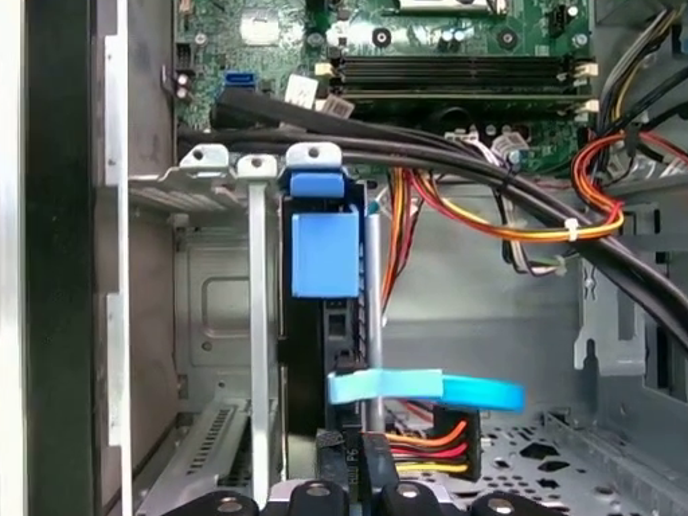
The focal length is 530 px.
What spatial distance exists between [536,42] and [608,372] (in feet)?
0.626

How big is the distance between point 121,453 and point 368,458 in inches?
2.93

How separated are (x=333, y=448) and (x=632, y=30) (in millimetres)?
310

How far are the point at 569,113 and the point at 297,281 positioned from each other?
223mm

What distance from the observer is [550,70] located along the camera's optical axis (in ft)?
1.005

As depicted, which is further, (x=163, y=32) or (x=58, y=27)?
(x=163, y=32)

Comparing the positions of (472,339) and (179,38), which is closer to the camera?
(179,38)

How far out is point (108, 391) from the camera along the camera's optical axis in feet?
0.498

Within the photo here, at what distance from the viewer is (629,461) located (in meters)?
0.265

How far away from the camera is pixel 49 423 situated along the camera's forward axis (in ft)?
0.475

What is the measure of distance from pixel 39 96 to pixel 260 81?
0.172 meters

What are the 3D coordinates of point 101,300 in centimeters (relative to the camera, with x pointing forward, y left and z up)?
(15.0, 7.0, -1.2)

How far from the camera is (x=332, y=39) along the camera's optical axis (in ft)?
1.000

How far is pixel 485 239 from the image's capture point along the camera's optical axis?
1.086 ft

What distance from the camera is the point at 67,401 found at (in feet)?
0.476

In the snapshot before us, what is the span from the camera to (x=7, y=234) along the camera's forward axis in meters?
0.310

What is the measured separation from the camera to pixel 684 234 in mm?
245

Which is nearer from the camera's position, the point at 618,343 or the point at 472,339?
the point at 618,343

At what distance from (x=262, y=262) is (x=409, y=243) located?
163mm

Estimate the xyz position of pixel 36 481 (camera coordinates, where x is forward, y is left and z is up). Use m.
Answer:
(0.145, 0.085, -0.062)

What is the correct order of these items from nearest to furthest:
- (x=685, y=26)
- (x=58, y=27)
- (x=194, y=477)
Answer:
(x=58, y=27) < (x=194, y=477) < (x=685, y=26)

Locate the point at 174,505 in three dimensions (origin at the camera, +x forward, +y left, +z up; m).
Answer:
(0.180, 0.058, -0.084)

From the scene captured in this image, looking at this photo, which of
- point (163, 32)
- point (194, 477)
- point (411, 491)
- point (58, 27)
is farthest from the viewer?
point (163, 32)
